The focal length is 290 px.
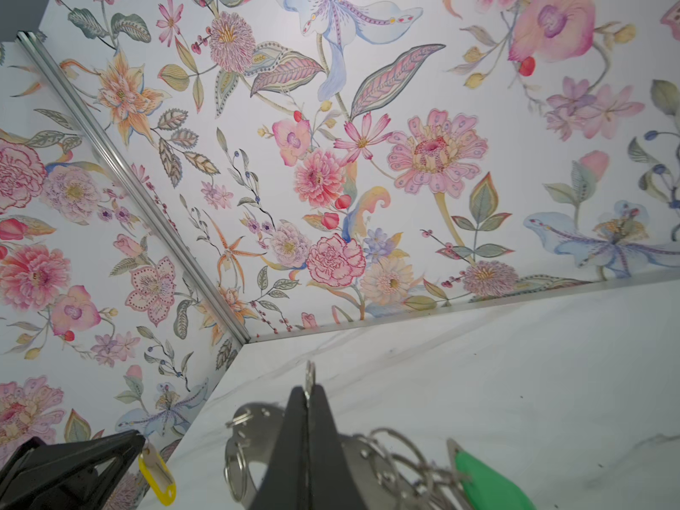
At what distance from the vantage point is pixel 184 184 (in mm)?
697

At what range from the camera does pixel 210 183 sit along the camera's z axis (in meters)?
0.67

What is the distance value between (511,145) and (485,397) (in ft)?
1.16

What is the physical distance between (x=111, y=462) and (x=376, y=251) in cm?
52.1

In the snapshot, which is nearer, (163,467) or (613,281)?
(163,467)

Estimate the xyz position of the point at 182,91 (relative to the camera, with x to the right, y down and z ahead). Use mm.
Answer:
(-343, -334, 567)

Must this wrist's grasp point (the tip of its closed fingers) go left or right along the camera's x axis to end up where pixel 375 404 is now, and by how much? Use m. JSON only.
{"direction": "right", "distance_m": 0.071}

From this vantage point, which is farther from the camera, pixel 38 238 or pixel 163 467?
pixel 38 238

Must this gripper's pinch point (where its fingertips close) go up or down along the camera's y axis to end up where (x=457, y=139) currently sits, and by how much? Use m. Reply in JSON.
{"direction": "up", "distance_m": 0.224}

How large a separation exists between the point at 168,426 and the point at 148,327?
0.793 feet

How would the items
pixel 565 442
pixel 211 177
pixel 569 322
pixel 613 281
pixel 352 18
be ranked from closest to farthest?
pixel 565 442 → pixel 352 18 → pixel 569 322 → pixel 613 281 → pixel 211 177

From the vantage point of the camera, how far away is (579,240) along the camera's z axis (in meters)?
0.52

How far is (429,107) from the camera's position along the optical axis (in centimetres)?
46.9

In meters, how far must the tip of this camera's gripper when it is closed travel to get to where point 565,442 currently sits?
0.41

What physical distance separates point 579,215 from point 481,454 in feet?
1.21

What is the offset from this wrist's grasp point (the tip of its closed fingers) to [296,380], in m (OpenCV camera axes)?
(-0.090, 0.218, 0.556)

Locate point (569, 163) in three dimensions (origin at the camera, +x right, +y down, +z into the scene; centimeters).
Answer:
(33.5, -12.8, 46.3)

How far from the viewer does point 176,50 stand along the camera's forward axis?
527mm

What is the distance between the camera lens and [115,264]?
2.185 feet

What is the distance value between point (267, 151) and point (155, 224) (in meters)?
0.44

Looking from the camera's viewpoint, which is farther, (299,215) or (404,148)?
(299,215)

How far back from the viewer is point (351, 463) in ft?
0.56

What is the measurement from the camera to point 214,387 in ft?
2.74

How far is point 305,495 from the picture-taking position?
0.231 feet

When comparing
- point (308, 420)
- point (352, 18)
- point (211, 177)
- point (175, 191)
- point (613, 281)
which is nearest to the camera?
point (308, 420)

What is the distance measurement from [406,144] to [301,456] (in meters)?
0.51

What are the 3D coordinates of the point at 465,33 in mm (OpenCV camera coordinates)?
(174, -292, 412)
